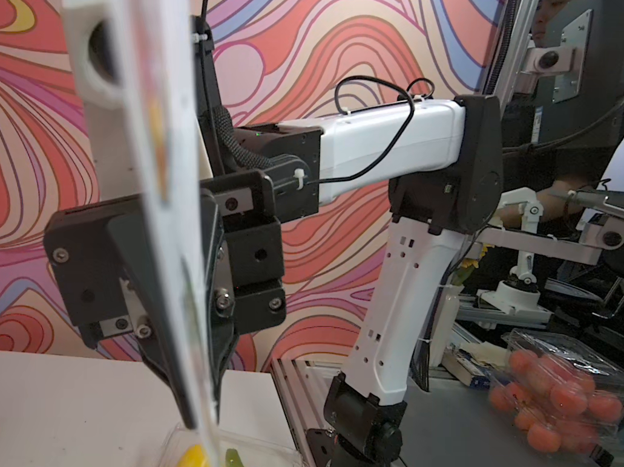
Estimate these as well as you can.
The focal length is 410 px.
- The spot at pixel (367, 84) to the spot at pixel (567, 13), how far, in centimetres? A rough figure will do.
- 34 centimetres
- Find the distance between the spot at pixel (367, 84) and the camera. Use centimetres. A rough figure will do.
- 77 centimetres
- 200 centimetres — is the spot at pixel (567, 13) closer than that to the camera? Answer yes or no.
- Yes
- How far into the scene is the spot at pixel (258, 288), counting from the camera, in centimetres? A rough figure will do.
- 21 centimetres
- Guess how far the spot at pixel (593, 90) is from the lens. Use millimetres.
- 716 millimetres
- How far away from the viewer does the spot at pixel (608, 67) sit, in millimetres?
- 693 millimetres
